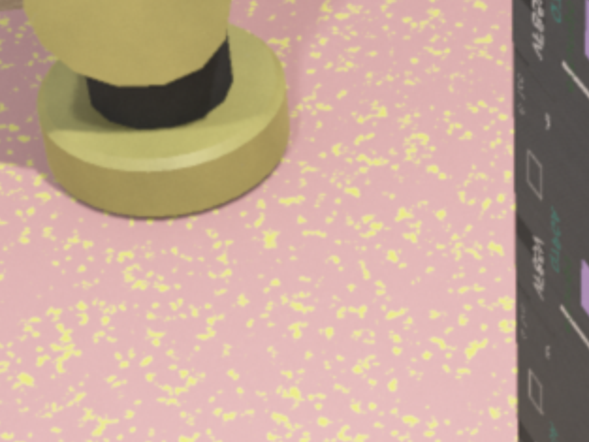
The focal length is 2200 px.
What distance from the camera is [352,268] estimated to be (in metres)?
0.976

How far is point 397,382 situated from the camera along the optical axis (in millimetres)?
922

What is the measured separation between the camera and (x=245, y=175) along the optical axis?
100.9 centimetres

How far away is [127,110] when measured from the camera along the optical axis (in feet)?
3.278

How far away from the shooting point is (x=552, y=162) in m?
0.692

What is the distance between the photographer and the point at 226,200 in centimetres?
101.0

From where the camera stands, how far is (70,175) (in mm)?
1013

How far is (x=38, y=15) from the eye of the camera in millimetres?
946

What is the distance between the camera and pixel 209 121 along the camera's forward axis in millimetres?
1005
